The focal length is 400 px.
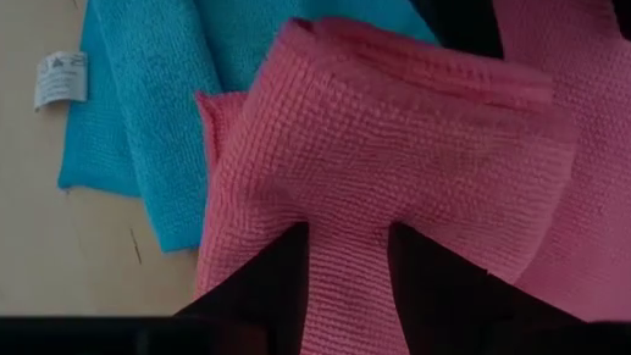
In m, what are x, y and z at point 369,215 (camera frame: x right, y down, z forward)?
(0.014, 0.010, 0.105)

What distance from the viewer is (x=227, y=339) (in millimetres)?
38

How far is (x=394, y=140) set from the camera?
9.2 centimetres

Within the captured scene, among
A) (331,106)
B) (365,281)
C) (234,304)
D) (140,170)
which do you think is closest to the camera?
(234,304)

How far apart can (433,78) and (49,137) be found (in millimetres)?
159

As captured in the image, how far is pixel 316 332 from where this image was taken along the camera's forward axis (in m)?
0.111

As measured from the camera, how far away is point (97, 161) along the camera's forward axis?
16.3cm

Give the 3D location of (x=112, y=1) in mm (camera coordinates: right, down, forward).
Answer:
(-79, -69, 154)

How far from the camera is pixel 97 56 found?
16.6 cm

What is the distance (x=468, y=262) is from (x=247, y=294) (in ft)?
0.144

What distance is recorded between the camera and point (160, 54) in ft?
0.510

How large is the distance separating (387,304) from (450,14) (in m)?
0.077

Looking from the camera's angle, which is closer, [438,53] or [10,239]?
[438,53]

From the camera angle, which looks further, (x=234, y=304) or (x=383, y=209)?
(x=383, y=209)

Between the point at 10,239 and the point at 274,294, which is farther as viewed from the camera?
the point at 10,239

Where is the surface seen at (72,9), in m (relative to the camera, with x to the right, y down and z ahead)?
(-0.104, -0.072, 0.169)

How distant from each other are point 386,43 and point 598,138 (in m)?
0.077

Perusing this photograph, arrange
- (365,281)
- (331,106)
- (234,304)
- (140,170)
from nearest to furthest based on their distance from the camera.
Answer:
1. (234,304)
2. (331,106)
3. (365,281)
4. (140,170)

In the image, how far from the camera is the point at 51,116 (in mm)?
167

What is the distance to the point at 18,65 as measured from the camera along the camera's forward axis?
168mm

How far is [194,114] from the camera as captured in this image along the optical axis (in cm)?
15.4

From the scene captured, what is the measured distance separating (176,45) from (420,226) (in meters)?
0.116

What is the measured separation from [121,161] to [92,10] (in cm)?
6.6
